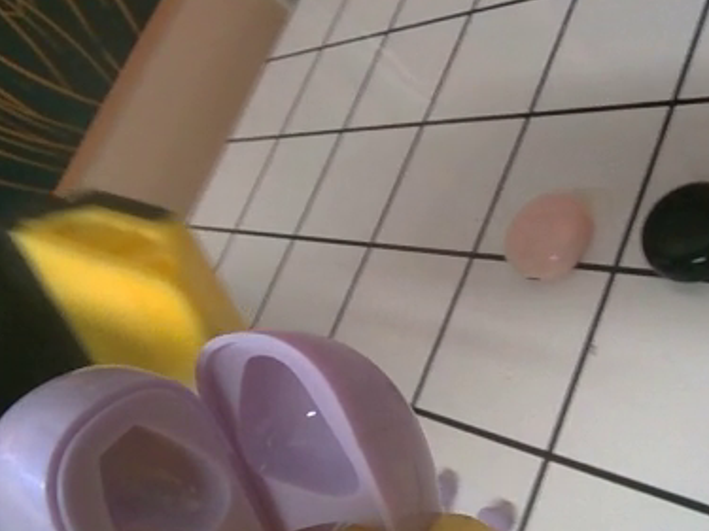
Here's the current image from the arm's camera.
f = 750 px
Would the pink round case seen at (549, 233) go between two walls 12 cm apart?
yes
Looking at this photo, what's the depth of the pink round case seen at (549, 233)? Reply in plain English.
39.6 cm, roughly.
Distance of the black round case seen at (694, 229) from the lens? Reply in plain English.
I'd say 33.5 cm.
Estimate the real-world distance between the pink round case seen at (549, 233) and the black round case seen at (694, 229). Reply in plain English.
Approximately 8.1 cm.
